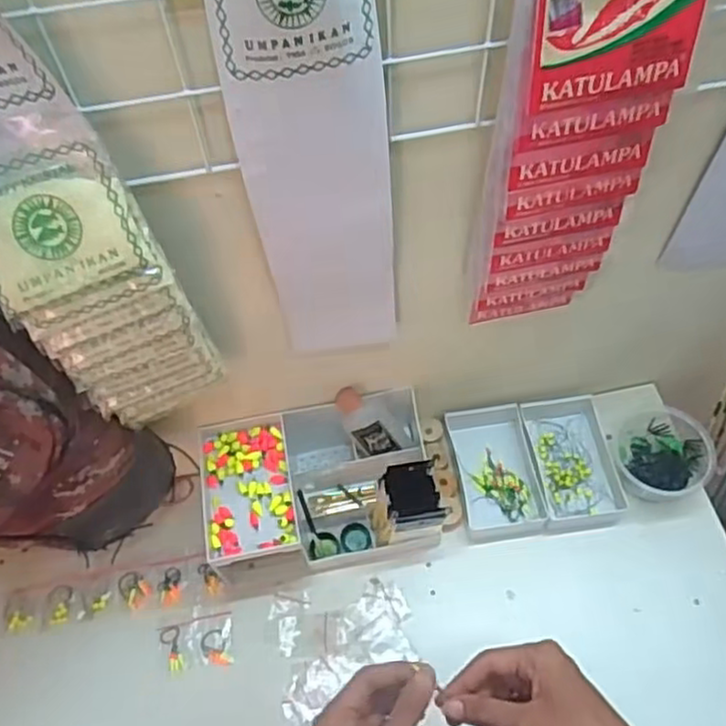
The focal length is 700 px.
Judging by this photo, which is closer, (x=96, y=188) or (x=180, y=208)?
(x=96, y=188)

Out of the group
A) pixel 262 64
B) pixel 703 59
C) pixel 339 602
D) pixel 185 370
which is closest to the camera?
pixel 262 64

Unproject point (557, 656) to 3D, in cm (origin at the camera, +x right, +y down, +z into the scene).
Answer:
(13.7, 20.7, 49.6)

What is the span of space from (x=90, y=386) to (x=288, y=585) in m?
0.332

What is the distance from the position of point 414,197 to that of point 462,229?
0.052 metres

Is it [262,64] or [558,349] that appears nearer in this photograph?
[262,64]

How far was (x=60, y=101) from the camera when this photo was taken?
0.377 meters

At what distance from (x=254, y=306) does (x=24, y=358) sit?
0.604 feet

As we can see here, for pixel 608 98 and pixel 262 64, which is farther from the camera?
pixel 608 98

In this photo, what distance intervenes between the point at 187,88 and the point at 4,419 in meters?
0.247

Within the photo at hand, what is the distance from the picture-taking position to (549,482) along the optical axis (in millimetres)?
772

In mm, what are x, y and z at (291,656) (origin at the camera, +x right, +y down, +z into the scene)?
(-71, 291, 696)

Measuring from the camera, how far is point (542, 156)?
1.505ft

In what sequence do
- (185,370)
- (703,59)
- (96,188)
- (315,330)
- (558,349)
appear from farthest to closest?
(558,349), (315,330), (185,370), (703,59), (96,188)

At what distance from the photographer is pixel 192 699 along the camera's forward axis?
68.6 cm

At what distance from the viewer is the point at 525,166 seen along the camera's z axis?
0.464 metres

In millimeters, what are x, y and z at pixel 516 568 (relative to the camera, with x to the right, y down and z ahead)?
(158, 212, 728)

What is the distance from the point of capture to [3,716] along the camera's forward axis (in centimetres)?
68.2

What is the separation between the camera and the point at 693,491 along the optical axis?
75.0 cm

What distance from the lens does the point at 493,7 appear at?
392 mm

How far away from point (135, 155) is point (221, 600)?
1.560ft

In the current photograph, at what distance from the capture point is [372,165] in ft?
1.482

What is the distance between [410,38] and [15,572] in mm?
673
